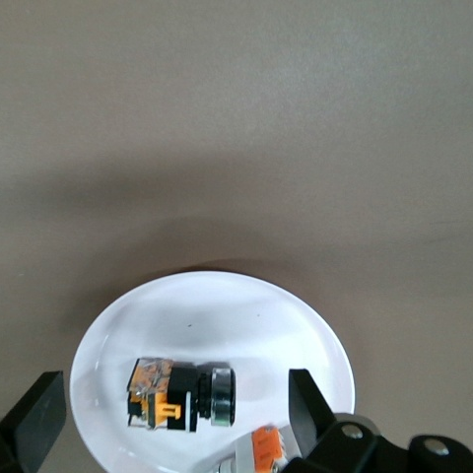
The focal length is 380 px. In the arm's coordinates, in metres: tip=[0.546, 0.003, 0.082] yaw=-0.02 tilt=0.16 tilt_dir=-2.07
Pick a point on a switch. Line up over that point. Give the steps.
Switch: pixel (179, 394)
Where the gripper would land: (192, 298)
Offset right in the picture ≈ -0.006 m
Offset up in the picture ≈ -0.053 m
Picture right, in the arm's axes = (cos(yaw), sin(yaw)) = (cos(-0.02), sin(-0.02)) = (1.000, -0.020)
Picture up, in the arm's axes = (-sin(yaw), cos(yaw)) = (0.020, 1.000)
Move = offset right × picture right + offset up × picture up = -0.006 × (1.000, -0.020) + (-0.053) × (0.020, 1.000) = (-0.007, -0.053) m
Goal = tip + move = (0.546, 0.003) + (-0.007, -0.053) = (0.539, -0.050) m
Length of the move = √((-0.007)² + (-0.053)²) = 0.053 m
Lined up before the move (within 0.02 m)? 0.053 ≥ 0.02, so no
